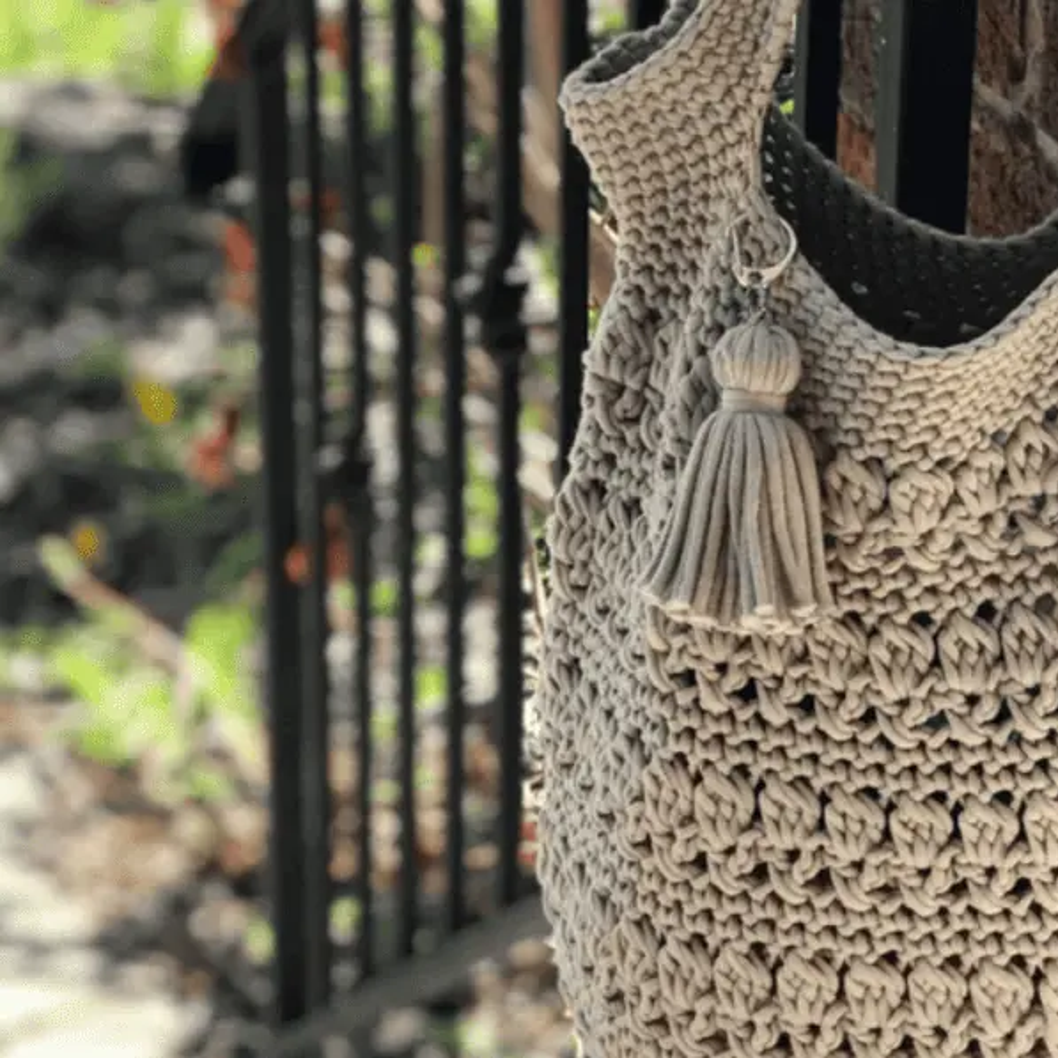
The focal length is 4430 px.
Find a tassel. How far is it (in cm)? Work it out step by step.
Location: (746, 500)
Edge pixels: (736, 630), (761, 314)
Apparent span = sqrt((761 - 736)**2 + (630 - 314)**2) = 317 px
Actual span ~ 11.5 cm
Distance = focal length * actual span / apparent span = 4430 * 11.5 / 317 = 160.7 cm
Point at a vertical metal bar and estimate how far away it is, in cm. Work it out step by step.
Location: (509, 633)
Edge pixels: (504, 906), (509, 357)
Apparent span = sqrt((509 - 504)**2 + (906 - 357)**2) = 549 px
Actual span ~ 30.5 cm
Distance = focal length * actual span / apparent span = 4430 * 30.5 / 549 = 246.1 cm
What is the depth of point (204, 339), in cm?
357.5
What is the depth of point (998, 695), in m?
1.647
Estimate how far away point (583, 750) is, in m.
1.719
